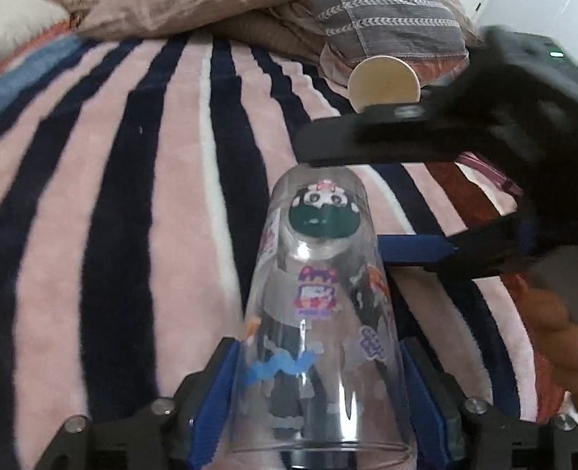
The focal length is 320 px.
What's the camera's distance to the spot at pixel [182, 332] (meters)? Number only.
0.124
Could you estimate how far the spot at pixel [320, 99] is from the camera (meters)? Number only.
0.355
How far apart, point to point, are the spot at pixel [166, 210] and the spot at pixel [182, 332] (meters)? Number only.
0.072
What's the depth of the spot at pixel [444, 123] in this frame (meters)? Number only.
0.086
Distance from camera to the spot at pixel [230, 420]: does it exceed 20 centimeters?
No.
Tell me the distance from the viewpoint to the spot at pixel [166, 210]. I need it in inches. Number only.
6.5
